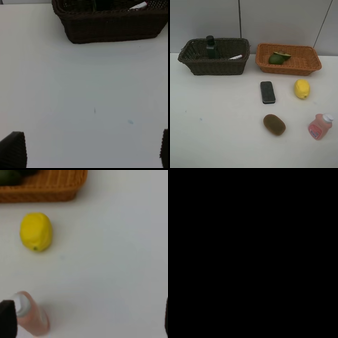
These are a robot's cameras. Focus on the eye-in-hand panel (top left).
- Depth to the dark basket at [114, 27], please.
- 49.7 centimeters
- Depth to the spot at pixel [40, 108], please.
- 42.9 centimeters
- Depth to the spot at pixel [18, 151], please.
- 11.1 centimeters
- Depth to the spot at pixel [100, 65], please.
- 50.3 centimeters
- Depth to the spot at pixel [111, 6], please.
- 60.3 centimeters
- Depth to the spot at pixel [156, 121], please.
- 42.3 centimeters
